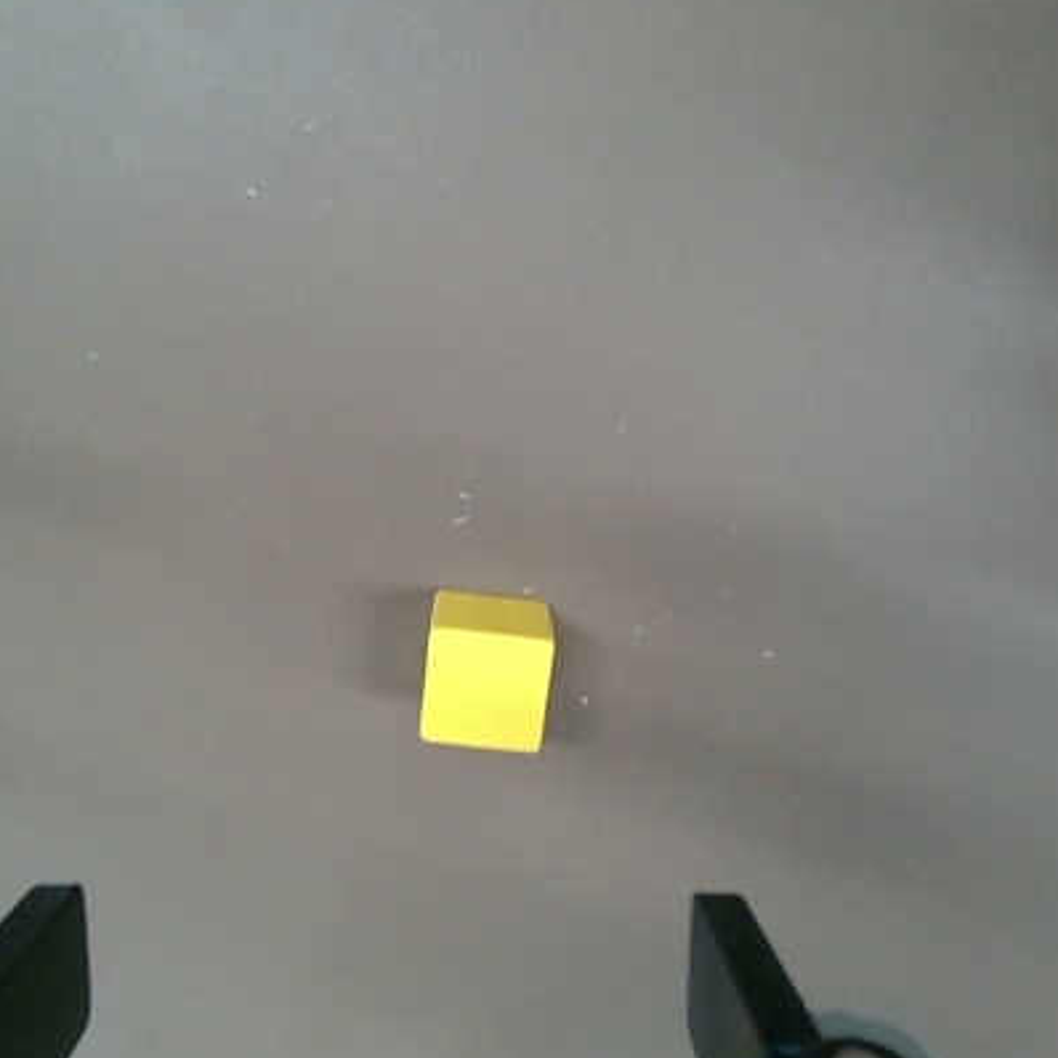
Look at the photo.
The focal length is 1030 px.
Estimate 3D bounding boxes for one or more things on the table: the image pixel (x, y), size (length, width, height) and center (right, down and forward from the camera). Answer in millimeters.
1. yellow cube: [490, 657], [53, 48, 52], [-17, 55, 429] mm

